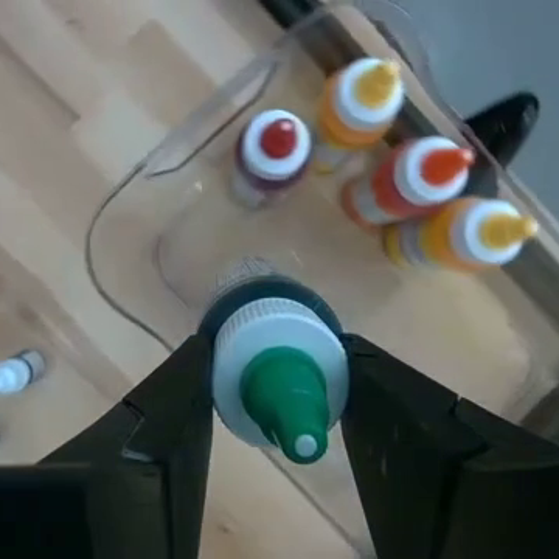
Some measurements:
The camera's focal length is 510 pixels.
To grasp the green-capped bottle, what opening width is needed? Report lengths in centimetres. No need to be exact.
Roughly 3 cm.
